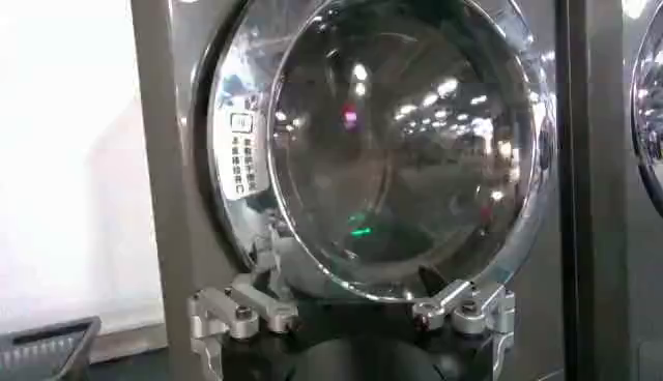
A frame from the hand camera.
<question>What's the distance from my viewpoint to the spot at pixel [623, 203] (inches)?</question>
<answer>About 23.8 in</answer>
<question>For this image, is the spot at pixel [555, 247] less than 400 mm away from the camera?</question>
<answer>Nope</answer>
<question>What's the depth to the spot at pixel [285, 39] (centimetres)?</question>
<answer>About 42.9 cm</answer>
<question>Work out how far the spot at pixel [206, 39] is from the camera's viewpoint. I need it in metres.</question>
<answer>About 0.421 m</answer>
